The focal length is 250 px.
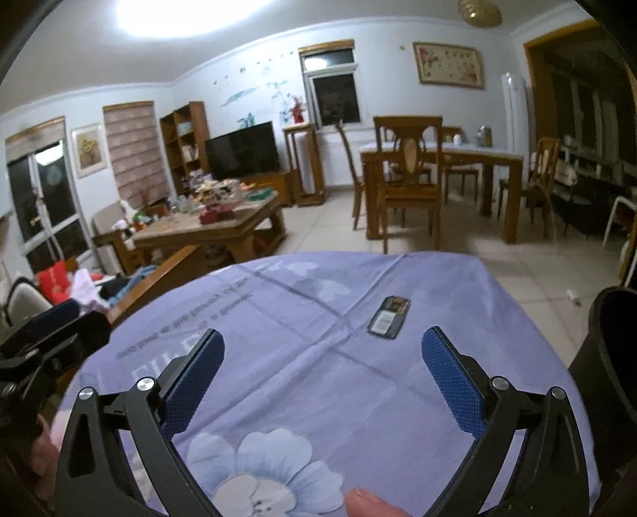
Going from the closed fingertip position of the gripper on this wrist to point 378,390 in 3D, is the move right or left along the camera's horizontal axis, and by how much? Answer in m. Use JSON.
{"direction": "right", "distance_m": 0.042}

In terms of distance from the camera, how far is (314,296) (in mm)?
276

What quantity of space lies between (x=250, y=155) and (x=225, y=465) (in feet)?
11.097

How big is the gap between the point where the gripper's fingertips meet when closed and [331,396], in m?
0.075

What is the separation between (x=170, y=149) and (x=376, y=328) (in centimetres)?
406.6

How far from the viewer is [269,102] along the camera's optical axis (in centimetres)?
278.8

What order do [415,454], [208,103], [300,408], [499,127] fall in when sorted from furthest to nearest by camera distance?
[208,103] → [499,127] → [300,408] → [415,454]

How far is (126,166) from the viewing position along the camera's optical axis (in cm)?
238.0

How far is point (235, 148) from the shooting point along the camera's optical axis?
9.700ft

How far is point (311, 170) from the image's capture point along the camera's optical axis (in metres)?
3.028

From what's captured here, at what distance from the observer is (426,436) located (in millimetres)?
123

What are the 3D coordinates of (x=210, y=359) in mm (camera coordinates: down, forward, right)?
(38, 86, -44)

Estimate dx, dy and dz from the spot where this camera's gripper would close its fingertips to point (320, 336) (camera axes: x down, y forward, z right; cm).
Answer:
(3.1, 9.6, -0.1)

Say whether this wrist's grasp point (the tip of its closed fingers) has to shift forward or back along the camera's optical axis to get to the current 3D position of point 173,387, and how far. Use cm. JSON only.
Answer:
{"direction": "back", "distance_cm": 6.8}

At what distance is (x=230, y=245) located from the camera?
153.9 cm

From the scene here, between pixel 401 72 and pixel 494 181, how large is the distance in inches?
71.04

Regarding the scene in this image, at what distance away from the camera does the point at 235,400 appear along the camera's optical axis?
6.68 inches

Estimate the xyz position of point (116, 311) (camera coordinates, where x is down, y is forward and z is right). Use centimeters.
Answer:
(13.4, 51.3, -58.4)

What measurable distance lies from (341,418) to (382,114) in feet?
11.259

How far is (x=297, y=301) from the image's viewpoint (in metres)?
0.272

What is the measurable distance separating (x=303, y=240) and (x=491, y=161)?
1.707 meters

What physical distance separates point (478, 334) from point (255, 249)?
177.1 centimetres

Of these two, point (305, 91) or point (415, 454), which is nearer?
point (415, 454)

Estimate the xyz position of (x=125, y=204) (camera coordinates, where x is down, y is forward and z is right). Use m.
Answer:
(-0.782, 2.347, -2.518)

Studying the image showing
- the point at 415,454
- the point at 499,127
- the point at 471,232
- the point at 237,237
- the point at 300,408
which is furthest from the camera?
the point at 499,127

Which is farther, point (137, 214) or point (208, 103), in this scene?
point (208, 103)

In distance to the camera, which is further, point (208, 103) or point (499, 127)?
point (208, 103)
